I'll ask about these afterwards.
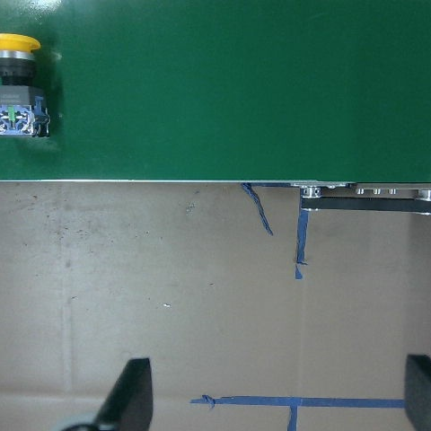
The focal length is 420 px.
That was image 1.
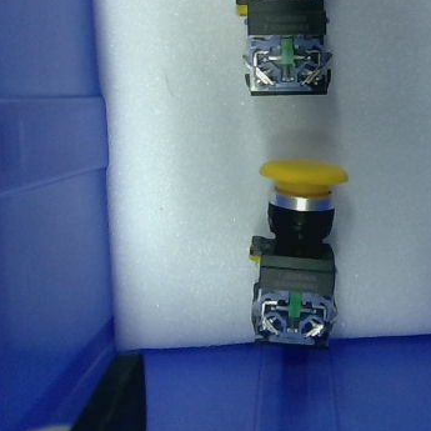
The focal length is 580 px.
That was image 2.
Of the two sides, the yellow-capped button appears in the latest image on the right.
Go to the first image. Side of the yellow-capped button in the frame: left.
